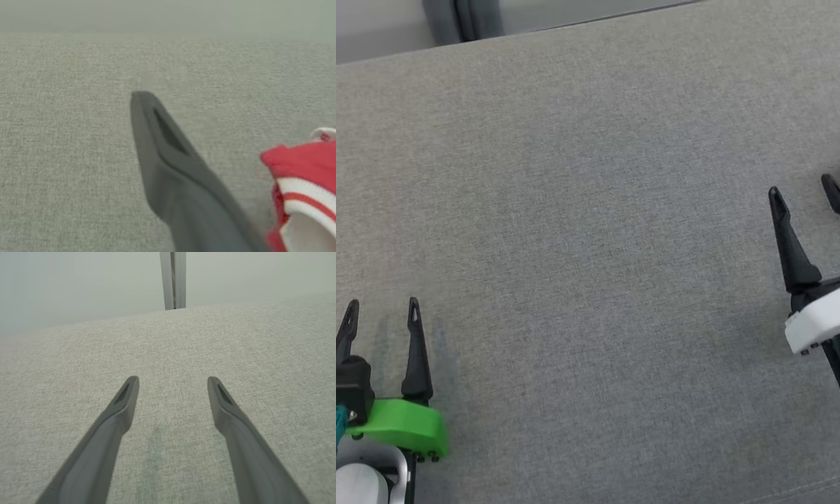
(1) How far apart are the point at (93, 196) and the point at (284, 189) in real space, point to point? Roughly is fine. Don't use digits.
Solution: Ninety-six millimetres
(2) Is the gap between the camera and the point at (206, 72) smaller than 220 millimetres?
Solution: No
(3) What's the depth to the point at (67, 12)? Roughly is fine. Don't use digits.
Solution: Six hundred thirty-nine millimetres
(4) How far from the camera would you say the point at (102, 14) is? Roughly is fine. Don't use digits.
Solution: Six hundred fifty-seven millimetres
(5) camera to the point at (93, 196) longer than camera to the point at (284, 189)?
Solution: Yes
